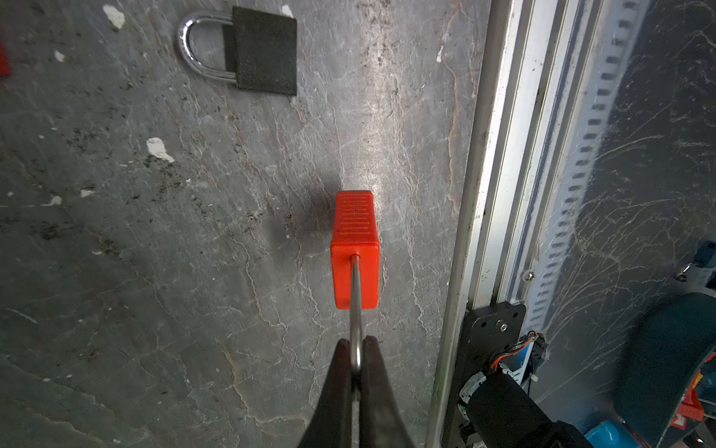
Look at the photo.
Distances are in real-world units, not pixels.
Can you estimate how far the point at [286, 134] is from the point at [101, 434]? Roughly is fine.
22 cm

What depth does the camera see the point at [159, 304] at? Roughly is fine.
15 cm

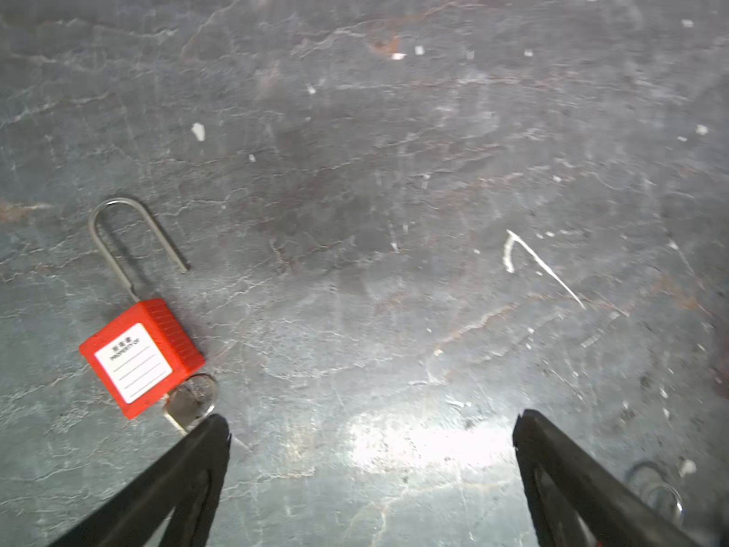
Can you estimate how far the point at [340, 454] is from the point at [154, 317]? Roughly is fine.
13 cm

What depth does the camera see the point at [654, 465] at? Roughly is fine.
21 cm

